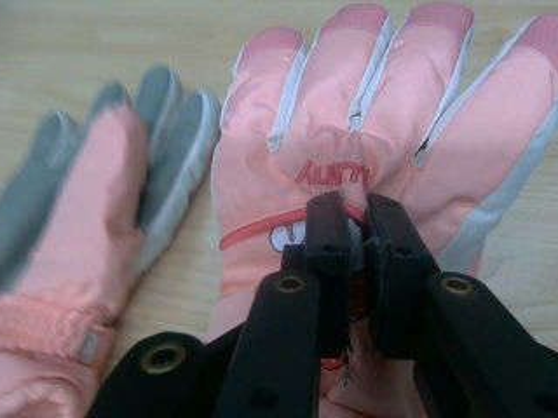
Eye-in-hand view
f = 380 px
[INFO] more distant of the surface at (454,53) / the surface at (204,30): the surface at (204,30)
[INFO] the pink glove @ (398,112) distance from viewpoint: 12 centimetres
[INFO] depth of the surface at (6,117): 29 centimetres
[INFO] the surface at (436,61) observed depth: 13 centimetres
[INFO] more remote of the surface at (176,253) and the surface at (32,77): the surface at (32,77)
